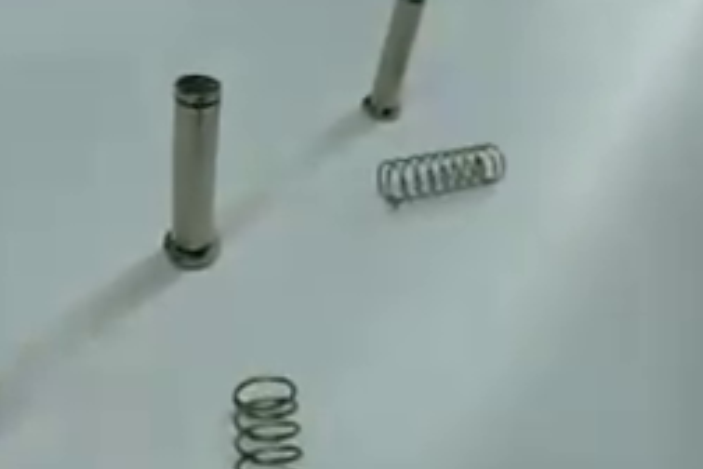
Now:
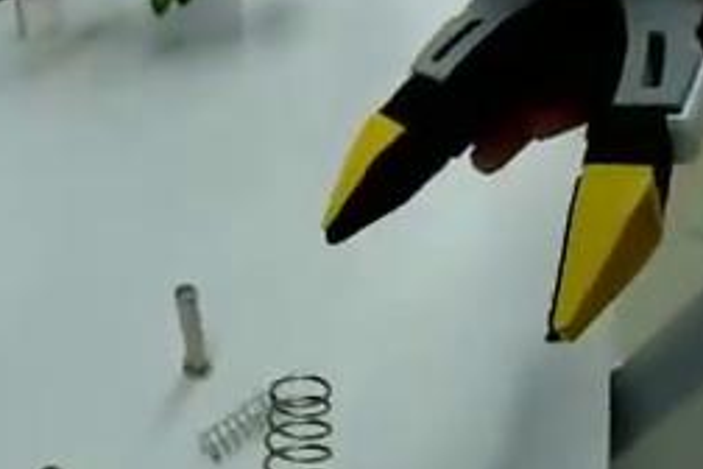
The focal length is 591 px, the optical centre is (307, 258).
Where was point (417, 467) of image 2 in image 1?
[628, 303]
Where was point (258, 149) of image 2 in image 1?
out of view
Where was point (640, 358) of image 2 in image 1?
out of view
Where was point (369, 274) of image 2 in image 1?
[574, 106]
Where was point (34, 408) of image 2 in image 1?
[153, 100]
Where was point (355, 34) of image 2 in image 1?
out of view
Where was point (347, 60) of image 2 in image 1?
out of view
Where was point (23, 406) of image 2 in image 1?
[138, 95]
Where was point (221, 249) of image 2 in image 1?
hidden
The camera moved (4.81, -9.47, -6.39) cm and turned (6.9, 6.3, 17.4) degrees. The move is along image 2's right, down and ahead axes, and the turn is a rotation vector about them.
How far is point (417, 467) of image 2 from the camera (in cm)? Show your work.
Match in image 1: (628, 303)
Lens distortion: too large to triangulate
Depth ≈ 27.3 cm
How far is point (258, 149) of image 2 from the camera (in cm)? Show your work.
Match in image 1: out of view, so can't triangulate
Depth ≈ 52.2 cm
